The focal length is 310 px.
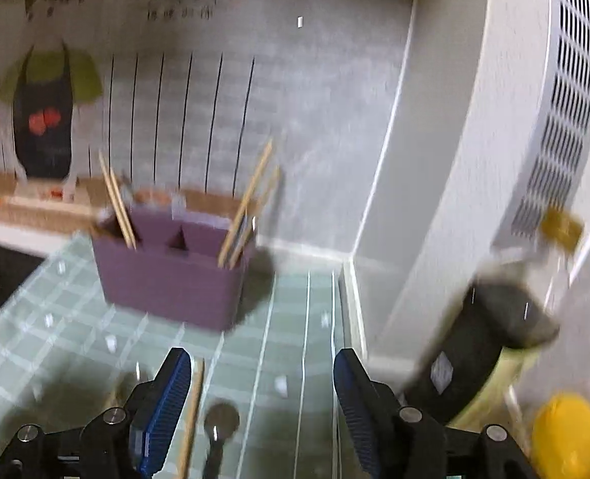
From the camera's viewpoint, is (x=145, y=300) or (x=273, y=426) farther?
(x=145, y=300)

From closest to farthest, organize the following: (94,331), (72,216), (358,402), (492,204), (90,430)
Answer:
1. (90,430)
2. (358,402)
3. (492,204)
4. (94,331)
5. (72,216)

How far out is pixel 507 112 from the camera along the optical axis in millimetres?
178

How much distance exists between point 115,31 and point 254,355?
0.478 meters

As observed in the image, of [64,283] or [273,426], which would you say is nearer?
[273,426]

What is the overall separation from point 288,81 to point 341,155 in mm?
118

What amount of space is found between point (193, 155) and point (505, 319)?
40.1 cm

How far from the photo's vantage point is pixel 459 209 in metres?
0.217

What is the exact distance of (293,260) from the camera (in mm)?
460

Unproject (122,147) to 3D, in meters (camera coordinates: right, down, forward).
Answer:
(-0.250, -0.144, 0.399)

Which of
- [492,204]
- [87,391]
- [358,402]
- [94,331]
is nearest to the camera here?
[358,402]

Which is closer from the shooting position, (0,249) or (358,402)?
(358,402)

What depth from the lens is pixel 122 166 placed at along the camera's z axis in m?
0.412

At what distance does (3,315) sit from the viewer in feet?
0.860

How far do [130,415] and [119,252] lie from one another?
0.928 ft

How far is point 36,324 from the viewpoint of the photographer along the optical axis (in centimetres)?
27.8

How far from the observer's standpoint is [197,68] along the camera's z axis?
0.349m

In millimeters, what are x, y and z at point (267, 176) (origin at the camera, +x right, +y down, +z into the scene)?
(-36, -86, 416)

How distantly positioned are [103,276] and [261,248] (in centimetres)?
22.5

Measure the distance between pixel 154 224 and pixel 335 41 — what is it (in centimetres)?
32.5

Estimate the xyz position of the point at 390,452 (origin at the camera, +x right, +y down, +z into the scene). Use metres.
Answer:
(0.025, 0.052, 0.062)

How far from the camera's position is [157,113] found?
376 mm

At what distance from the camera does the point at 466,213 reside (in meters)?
0.217
